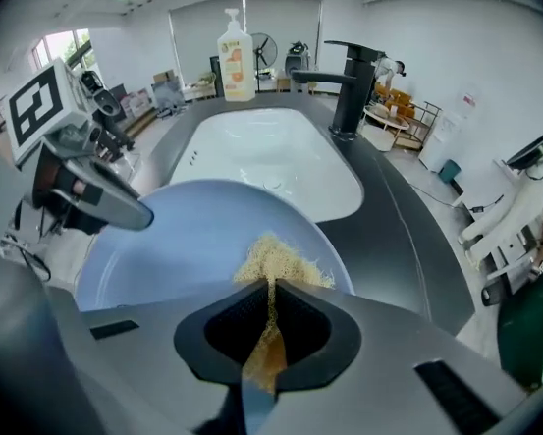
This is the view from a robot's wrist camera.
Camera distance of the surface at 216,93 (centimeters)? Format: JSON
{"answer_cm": 255.8}
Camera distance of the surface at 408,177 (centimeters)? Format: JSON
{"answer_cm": 131.9}
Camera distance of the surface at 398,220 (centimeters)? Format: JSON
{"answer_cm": 15.8}
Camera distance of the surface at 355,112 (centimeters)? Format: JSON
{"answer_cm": 22.3}
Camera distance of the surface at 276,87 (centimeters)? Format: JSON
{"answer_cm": 277.7}
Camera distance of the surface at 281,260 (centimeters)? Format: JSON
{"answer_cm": 12.0}
